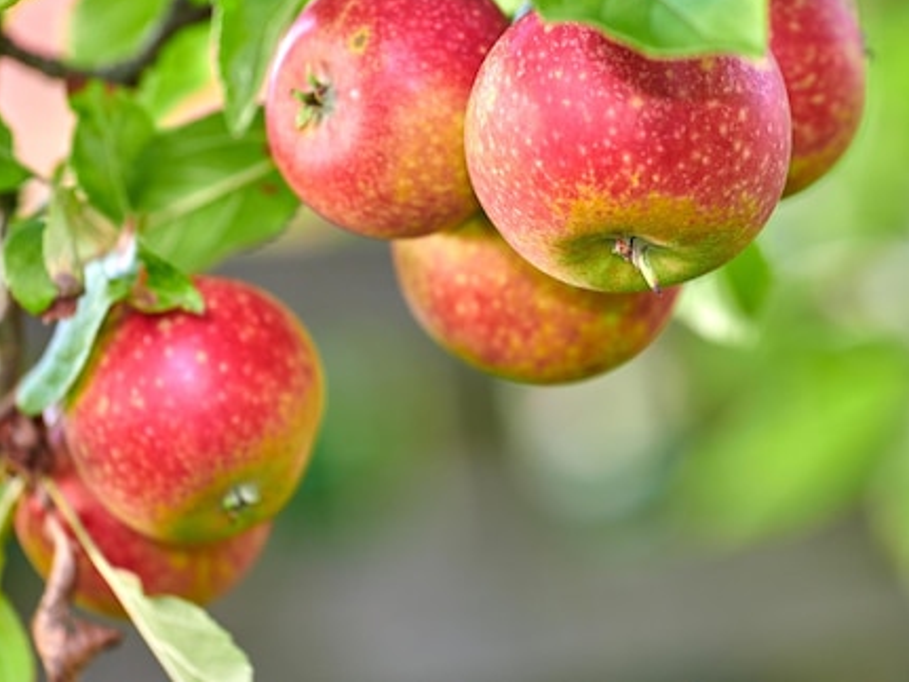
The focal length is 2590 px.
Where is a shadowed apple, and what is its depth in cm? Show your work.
Position in the image: (197, 414)
Edges: (100, 501), (298, 321)
Size in the image = sqrt((298 - 100)^2 + (501 - 321)^2) = 268 px
Actual size ≈ 6.8 cm
Distance = focal length * actual size / size in the image = 2590 * 6.8 / 268 = 65.7 cm
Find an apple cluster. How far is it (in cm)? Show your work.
Position in the image: (555, 150)
Edges: (281, 167), (855, 129)
Size in the image = sqrt((855 - 281)^2 + (167 - 129)^2) = 575 px
Actual size ≈ 13.5 cm
Distance = focal length * actual size / size in the image = 2590 * 13.5 / 575 = 60.8 cm
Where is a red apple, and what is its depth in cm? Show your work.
Position in the image: (623, 157)
Edges: (467, 127), (783, 182)
Size in the image = sqrt((783 - 467)^2 + (182 - 127)^2) = 321 px
Actual size ≈ 7.0 cm
Distance = focal length * actual size / size in the image = 2590 * 7.0 / 321 = 56.5 cm
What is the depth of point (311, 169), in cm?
61.8
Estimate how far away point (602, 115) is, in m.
0.557
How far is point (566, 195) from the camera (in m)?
0.565
